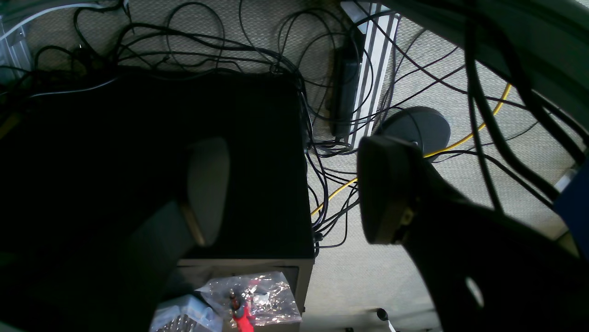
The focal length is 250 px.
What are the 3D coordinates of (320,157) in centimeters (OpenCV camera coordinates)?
(6.5, -3.4, 76.0)

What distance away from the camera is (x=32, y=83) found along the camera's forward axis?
0.60 m

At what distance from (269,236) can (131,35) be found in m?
0.59

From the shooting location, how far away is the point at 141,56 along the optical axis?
0.59m

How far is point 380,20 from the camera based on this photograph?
537mm

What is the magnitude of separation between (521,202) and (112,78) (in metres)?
1.33

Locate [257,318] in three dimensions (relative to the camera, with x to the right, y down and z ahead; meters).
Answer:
(-0.056, 0.198, 0.331)

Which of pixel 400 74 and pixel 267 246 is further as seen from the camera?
pixel 400 74

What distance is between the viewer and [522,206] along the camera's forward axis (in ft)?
3.09

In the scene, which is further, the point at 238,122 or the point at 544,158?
the point at 544,158

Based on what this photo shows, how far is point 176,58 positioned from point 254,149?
0.40 meters

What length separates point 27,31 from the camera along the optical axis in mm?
552

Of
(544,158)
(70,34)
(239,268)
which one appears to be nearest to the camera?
(239,268)

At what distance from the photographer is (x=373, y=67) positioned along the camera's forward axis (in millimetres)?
596

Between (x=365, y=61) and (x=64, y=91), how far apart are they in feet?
2.06

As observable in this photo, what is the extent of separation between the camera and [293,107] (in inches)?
18.35

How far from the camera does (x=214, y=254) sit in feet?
0.82

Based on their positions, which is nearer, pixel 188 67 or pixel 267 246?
pixel 267 246

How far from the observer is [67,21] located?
0.54 metres

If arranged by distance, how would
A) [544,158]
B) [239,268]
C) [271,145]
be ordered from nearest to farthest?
[239,268] → [271,145] → [544,158]

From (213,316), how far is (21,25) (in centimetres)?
74.4

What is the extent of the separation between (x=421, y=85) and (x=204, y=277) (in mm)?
653

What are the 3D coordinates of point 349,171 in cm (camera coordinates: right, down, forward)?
(15.8, 1.0, 79.2)
